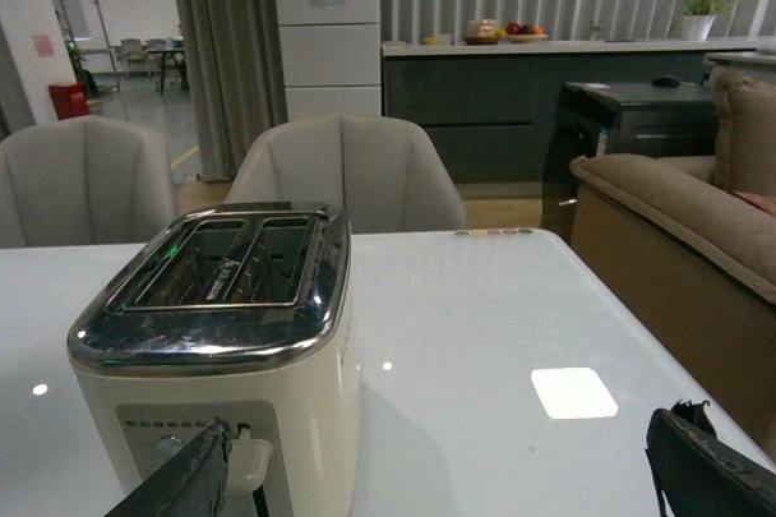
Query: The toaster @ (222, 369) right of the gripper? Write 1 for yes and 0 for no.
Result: 0
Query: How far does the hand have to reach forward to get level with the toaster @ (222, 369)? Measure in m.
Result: ~0.130 m.
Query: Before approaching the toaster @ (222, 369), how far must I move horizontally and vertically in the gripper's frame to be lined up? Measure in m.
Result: Left by 0.086 m and down by 0.082 m.
